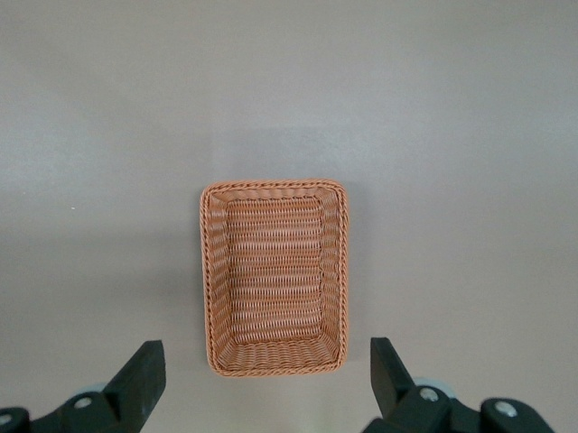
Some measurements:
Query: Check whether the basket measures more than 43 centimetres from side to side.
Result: no
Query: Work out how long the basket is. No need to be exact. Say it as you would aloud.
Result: thirty-four centimetres
